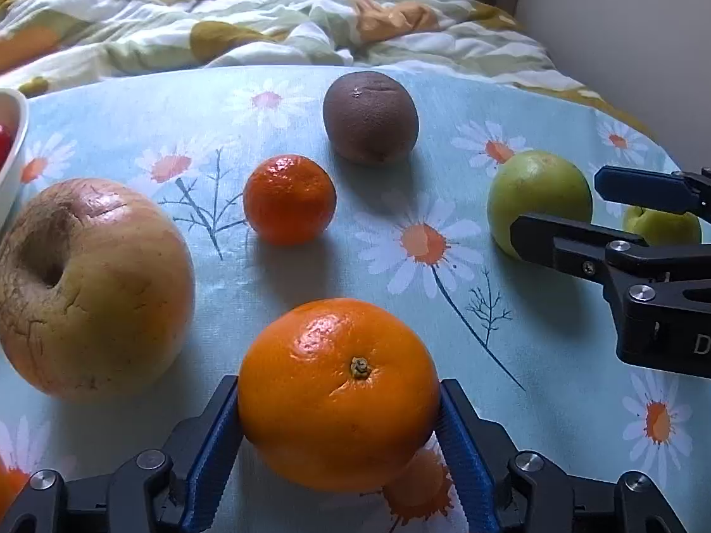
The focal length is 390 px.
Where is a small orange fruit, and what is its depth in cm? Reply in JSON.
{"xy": [339, 385], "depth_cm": 9.2}
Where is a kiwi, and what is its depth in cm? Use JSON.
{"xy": [370, 116], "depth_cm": 17.1}
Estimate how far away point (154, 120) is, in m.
0.202
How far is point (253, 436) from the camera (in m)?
0.096
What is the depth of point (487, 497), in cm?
6.8
